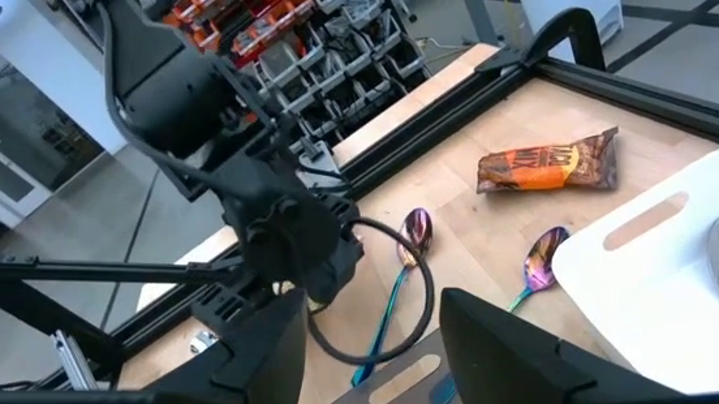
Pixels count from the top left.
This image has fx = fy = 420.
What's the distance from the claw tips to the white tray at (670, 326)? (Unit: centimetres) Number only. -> 26.6
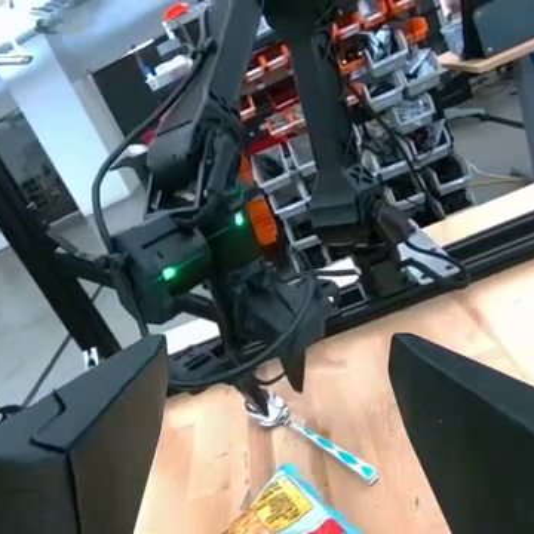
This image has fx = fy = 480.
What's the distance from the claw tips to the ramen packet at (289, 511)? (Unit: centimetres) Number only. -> 29.9
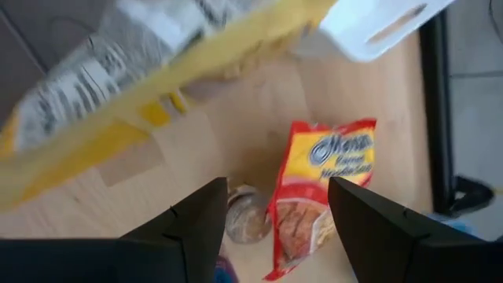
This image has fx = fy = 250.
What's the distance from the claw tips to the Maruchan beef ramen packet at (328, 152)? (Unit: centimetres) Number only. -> 11.2
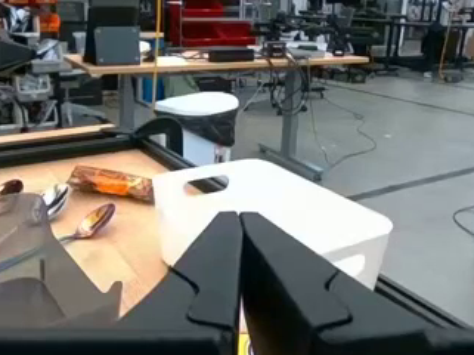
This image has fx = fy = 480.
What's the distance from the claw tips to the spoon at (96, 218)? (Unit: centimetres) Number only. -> 42.7
